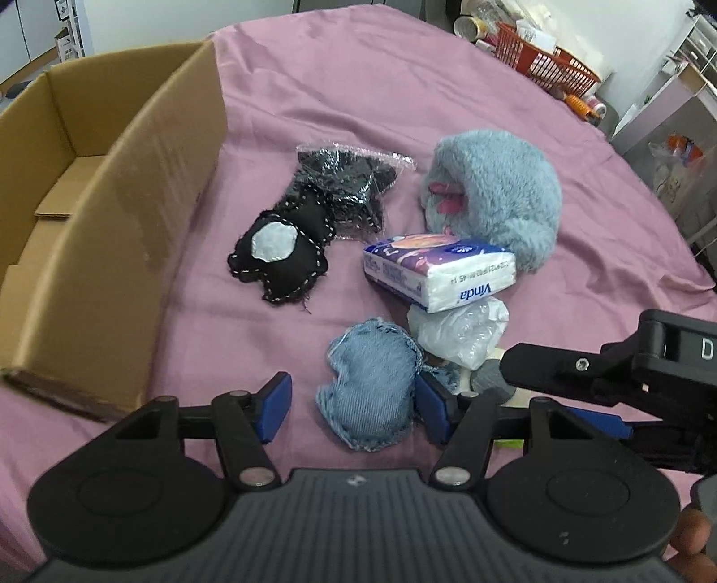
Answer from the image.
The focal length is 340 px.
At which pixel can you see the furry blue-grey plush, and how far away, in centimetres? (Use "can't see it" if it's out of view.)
(498,193), 15.4 centimetres
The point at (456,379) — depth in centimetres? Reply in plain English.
Looks like 14.1 centimetres.
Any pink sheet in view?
Yes.
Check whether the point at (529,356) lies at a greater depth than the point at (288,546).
Yes.
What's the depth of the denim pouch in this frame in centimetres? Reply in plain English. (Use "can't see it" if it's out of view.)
It's about 14.1 centimetres away.
